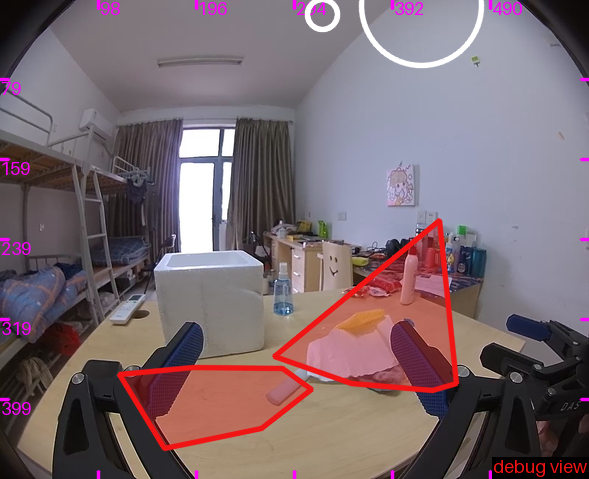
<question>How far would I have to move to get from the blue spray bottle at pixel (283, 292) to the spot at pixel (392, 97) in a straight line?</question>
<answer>1803 mm</answer>
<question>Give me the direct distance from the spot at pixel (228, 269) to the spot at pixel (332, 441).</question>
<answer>277 mm</answer>
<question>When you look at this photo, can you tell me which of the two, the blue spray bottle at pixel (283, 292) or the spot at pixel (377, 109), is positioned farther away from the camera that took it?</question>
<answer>The spot at pixel (377, 109)</answer>
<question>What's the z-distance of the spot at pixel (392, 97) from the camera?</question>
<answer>1379 mm</answer>
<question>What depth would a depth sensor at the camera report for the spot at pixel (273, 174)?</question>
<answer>3706 mm</answer>
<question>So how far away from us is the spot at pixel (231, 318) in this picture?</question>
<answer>349 mm</answer>
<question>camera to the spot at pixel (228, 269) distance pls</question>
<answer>335 mm</answer>
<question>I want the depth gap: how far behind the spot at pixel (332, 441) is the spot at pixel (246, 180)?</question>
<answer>3369 mm</answer>
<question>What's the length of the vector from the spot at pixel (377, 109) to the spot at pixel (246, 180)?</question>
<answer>2497 mm</answer>
